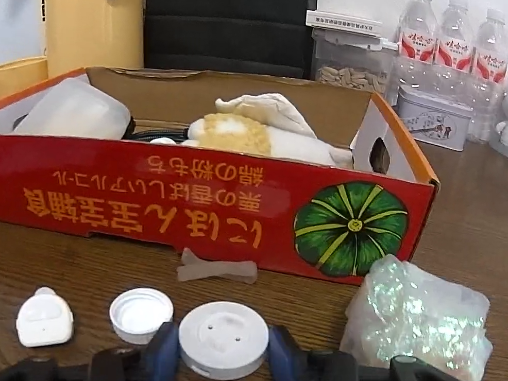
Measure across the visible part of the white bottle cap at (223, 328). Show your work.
Physical span ≈ 3.3 cm
Edges: (223, 301), (223, 380)
Span in pixels = 380 - 301 = 79 px
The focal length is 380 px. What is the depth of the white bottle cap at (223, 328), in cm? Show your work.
Depth = focal length * physical span / span in pixels = 380 * 3.3 / 79 = 15.9 cm
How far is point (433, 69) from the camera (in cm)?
47.3
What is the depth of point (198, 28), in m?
0.50
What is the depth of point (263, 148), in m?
0.25
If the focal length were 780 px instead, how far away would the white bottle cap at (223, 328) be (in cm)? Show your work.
Depth = focal length * physical span / span in pixels = 780 * 3.3 / 79 = 32.6 cm
